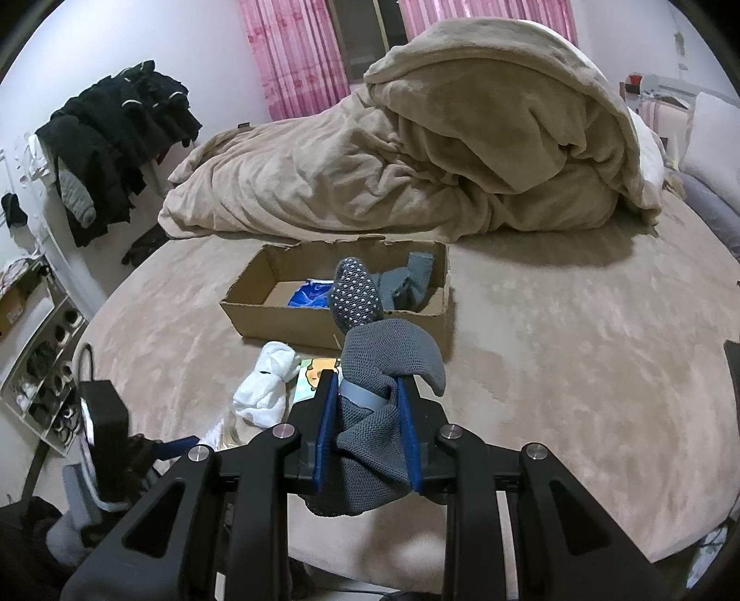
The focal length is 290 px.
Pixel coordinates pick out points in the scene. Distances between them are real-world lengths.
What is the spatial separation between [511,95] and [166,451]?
1.672 feet

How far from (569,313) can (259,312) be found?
14.20 inches

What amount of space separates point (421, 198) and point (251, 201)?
0.350 m

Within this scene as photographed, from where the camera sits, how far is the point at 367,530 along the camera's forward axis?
0.176 m

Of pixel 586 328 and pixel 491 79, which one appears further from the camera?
pixel 586 328

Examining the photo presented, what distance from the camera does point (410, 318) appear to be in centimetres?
24.4

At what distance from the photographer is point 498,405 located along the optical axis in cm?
22.8

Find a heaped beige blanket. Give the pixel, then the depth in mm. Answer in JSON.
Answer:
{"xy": [440, 153], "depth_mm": 368}

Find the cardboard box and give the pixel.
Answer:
[329, 326]

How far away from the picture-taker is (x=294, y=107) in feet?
7.572

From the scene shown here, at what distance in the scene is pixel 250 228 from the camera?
0.574m

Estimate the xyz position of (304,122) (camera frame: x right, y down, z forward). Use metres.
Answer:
(-0.175, -0.517, 0.688)

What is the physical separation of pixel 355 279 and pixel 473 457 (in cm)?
9.5

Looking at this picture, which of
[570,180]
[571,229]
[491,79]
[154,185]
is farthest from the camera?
[154,185]

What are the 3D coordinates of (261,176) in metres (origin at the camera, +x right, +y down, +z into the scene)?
(-0.211, -0.257, 0.511)

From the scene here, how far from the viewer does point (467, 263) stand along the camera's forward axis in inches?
15.28

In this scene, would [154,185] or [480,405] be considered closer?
[480,405]

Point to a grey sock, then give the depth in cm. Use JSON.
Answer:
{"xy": [412, 278], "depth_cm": 32.0}

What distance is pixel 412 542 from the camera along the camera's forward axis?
0.528 ft

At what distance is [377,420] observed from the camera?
0.312 feet
